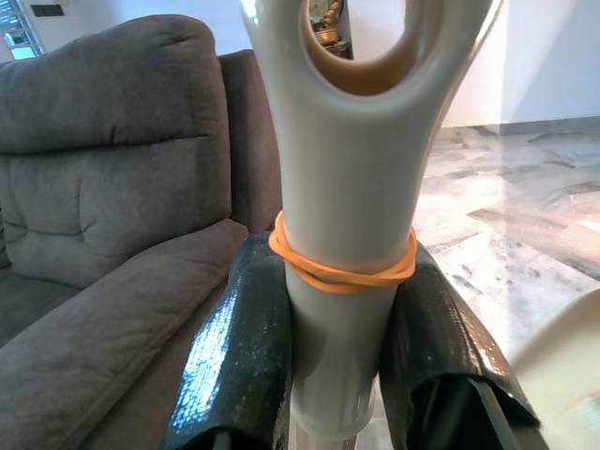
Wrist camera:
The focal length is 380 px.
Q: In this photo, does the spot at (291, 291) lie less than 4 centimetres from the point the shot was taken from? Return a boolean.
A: False
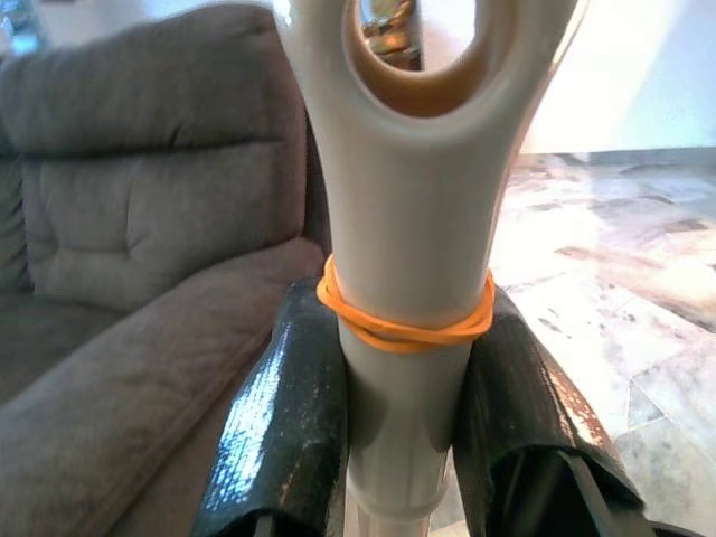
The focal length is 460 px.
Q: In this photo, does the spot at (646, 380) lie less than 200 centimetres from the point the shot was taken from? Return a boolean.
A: True
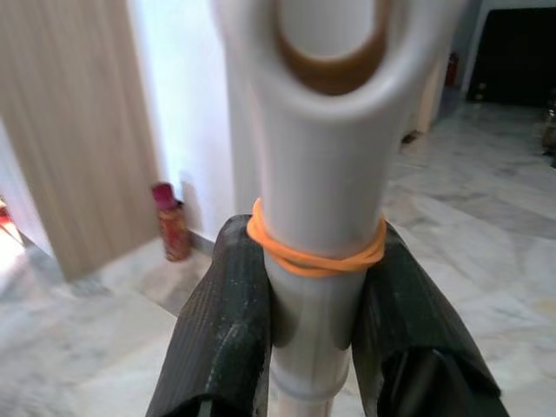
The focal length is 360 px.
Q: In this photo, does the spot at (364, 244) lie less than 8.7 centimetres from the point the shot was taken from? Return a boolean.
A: True
